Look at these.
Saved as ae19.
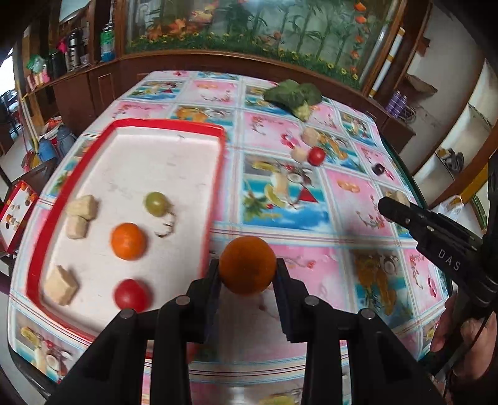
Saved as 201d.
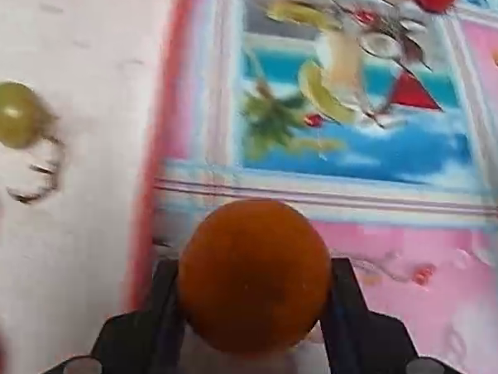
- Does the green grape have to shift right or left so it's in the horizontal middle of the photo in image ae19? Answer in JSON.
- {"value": "right"}
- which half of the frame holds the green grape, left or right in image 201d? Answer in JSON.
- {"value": "left"}
